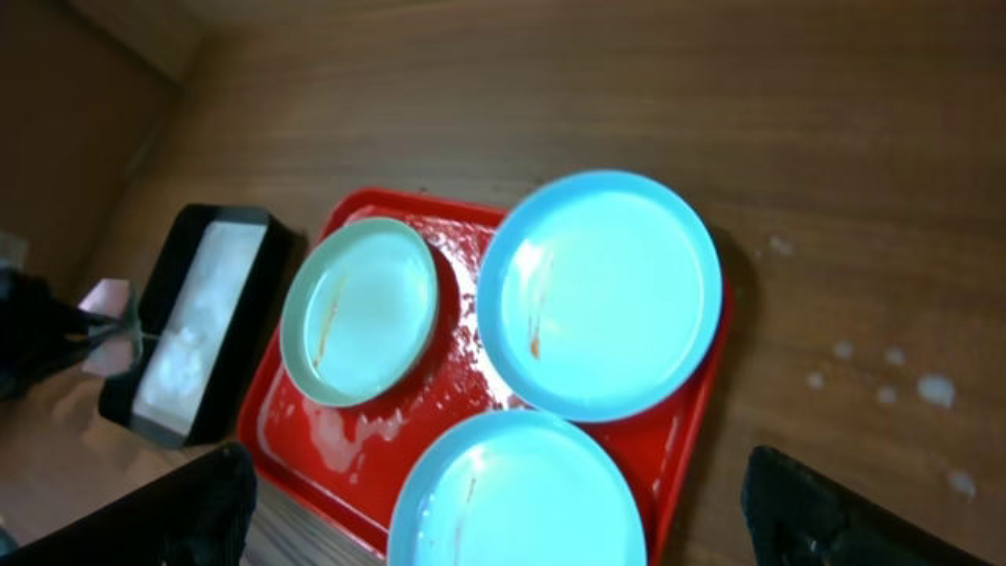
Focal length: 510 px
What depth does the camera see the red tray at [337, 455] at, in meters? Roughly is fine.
0.46m
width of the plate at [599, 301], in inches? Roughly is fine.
7in
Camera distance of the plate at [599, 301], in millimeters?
390mm
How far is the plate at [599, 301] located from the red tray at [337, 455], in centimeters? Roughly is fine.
27cm
